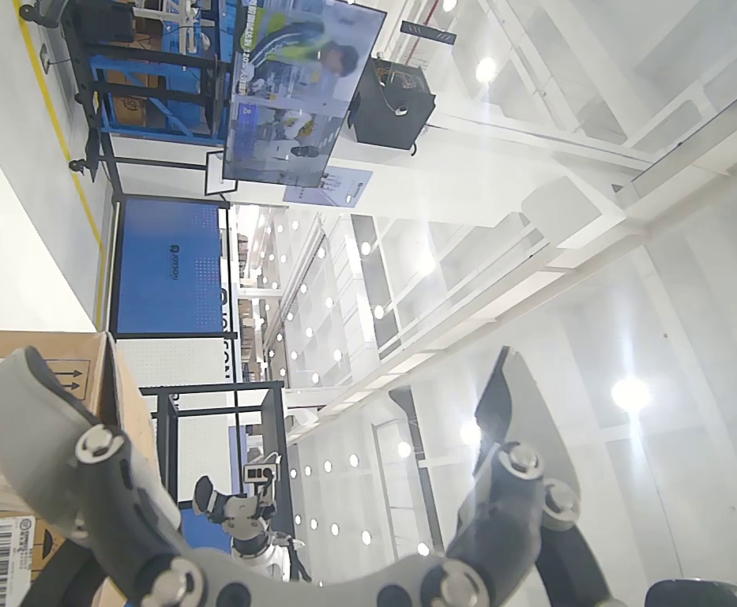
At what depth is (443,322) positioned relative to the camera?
5.761 metres

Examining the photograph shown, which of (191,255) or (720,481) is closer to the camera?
(191,255)

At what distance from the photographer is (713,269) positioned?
466.3cm

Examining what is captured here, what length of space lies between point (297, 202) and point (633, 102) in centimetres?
388.1

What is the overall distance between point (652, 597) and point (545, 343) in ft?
18.574

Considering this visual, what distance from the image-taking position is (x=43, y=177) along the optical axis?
1964 mm

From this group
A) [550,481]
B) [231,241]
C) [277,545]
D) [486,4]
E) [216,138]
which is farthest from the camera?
[486,4]

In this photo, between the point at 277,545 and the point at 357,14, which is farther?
the point at 357,14

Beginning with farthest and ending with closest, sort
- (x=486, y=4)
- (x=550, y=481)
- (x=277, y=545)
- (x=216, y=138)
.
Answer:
(x=486, y=4) > (x=216, y=138) > (x=277, y=545) > (x=550, y=481)

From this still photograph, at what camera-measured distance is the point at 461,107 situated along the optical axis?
4261mm

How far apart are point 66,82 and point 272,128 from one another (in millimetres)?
1402

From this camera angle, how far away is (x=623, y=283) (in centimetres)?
537.2

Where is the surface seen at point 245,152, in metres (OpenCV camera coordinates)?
(-0.933, -1.151, 2.859)

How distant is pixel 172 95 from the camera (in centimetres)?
258.3

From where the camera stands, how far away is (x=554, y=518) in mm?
79

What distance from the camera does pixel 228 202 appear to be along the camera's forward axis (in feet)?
13.060

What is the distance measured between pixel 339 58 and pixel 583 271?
14.152ft

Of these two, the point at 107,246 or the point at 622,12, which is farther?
the point at 622,12

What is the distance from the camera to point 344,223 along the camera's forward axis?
594.5cm

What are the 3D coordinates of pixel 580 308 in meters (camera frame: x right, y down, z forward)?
(2.950, 0.074, 5.634)

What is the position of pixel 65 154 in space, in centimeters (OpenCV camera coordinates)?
(-201.9, -102.3, 231.4)

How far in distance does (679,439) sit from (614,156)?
3.392m

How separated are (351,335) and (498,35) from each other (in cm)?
427.1
